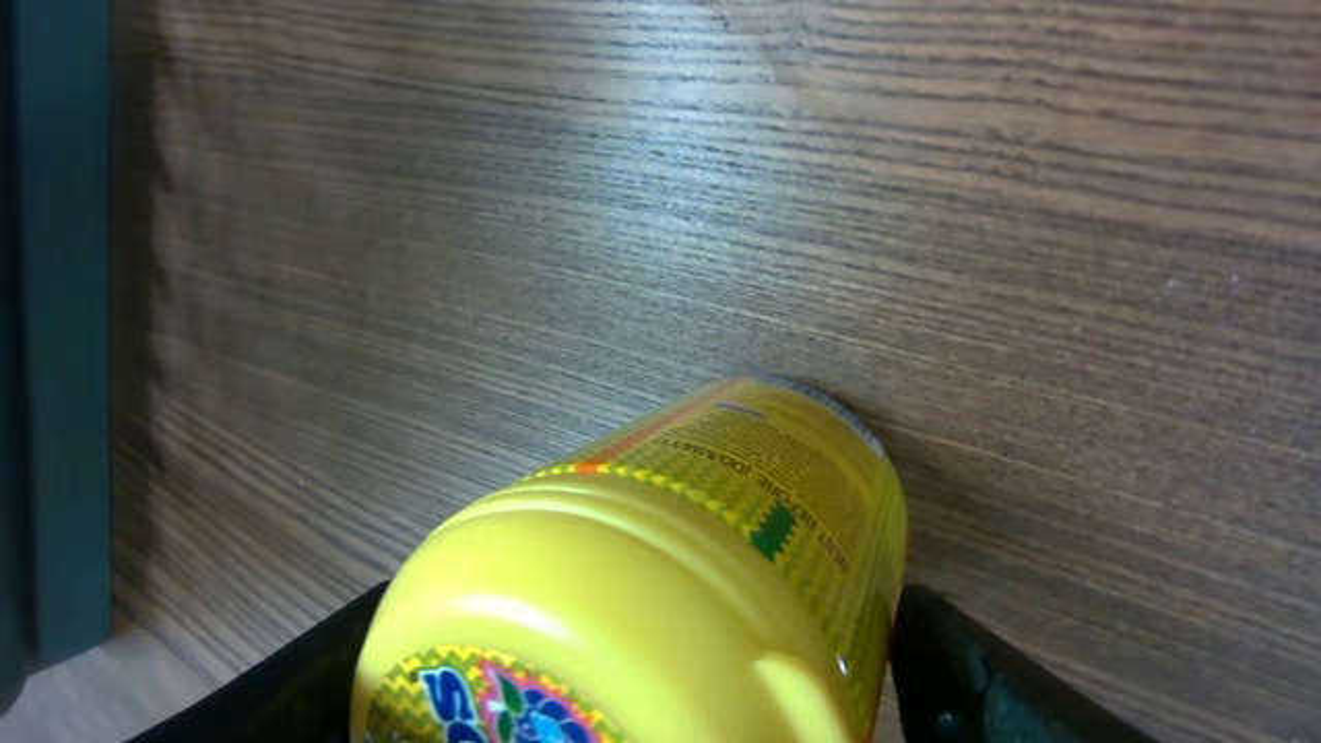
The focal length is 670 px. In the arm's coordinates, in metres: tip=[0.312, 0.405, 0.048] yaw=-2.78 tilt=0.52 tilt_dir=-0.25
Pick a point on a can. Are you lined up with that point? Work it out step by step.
Can: at (649, 599)
Where the gripper would land: (769, 494)
Gap right in the picture ≈ 0.013 m, after correcting for the viewing angle (in raw pixels, the point is left of the landing spot)
Gap up in the picture ≈ 0.018 m, after correcting for the viewing angle (in raw pixels, the point is below the landing spot)
Picture right, in the arm's axes = (cos(yaw), sin(yaw)) = (cos(-2.78), sin(-2.78)) = (-0.935, -0.354)
Picture up, in the arm's axes = (-sin(yaw), cos(yaw)) = (0.354, -0.935)
Move = gap right × picture right + gap up × picture up = 0.013 × (-0.935, -0.354) + 0.018 × (0.354, -0.935) = (-0.006, -0.021) m
New position = tip + move = (0.312, 0.405) + (-0.006, -0.021) = (0.306, 0.384) m
Distance to move = √((-0.006)² + (-0.021)²) = 0.022 m
Lined up (within 0.02 m)? 0.022 ≥ 0.02, so no
